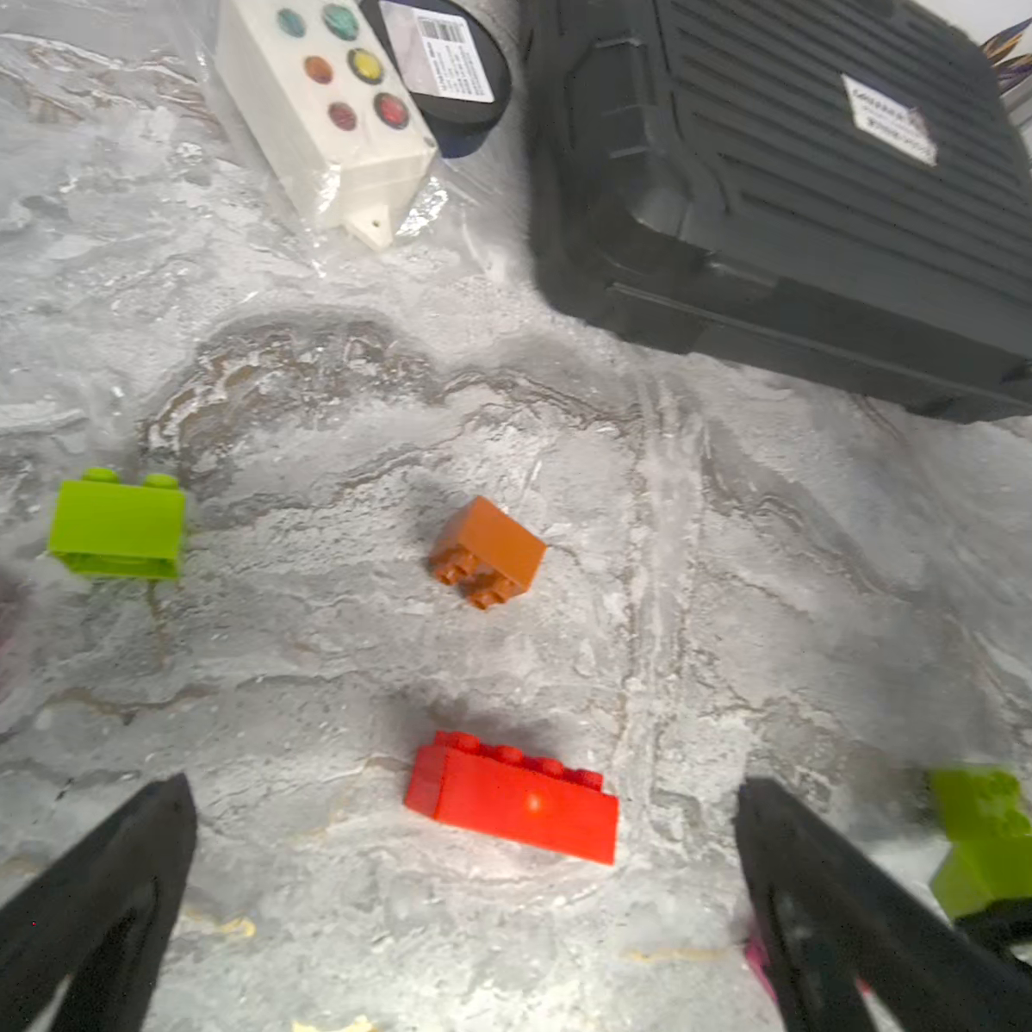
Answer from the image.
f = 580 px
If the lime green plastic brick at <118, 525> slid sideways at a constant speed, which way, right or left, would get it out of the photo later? Right
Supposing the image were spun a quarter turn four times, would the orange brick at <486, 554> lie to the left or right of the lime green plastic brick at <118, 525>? Right
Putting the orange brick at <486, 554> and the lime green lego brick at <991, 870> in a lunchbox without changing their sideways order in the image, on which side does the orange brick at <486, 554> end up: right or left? Left
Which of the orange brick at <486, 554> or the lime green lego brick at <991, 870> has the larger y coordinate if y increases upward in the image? The orange brick
